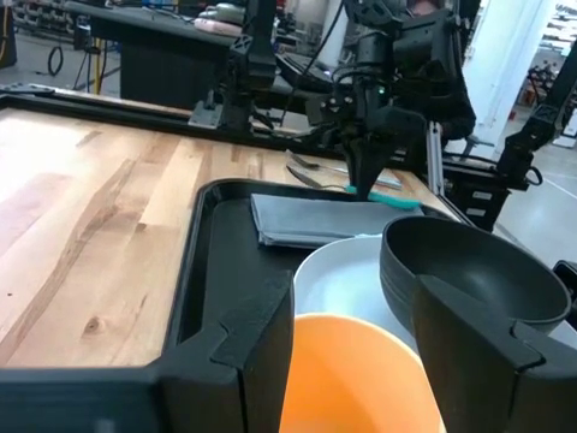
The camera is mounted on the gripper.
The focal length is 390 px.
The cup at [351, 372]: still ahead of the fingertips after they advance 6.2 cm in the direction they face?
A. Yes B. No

A

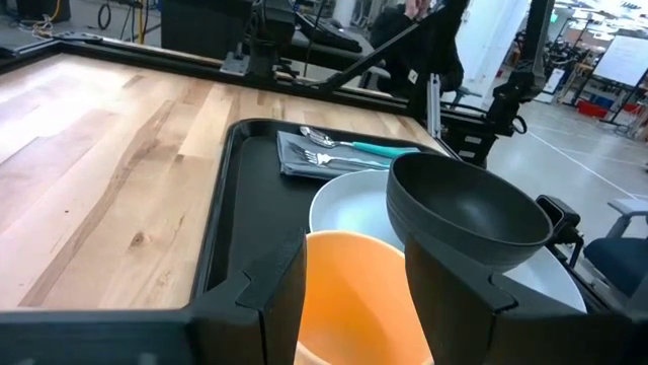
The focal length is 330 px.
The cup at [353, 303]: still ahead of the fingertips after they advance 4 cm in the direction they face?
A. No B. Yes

B

